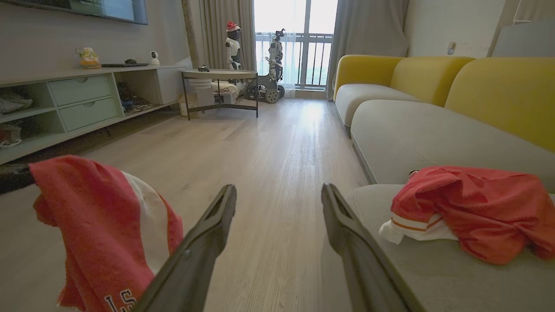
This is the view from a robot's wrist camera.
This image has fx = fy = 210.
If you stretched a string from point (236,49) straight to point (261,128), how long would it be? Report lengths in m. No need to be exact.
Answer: Approx. 1.6 meters.
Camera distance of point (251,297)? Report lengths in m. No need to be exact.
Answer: Approx. 0.6 meters.
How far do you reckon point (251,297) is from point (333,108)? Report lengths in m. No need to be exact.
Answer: Approx. 2.8 meters.
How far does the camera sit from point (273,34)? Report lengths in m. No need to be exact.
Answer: Approx. 3.3 meters.
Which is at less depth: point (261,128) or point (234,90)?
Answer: Point (261,128).
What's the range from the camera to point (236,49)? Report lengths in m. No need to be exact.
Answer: Approx. 3.1 meters.
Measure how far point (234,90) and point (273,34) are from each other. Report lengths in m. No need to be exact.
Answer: Approx. 1.1 meters.
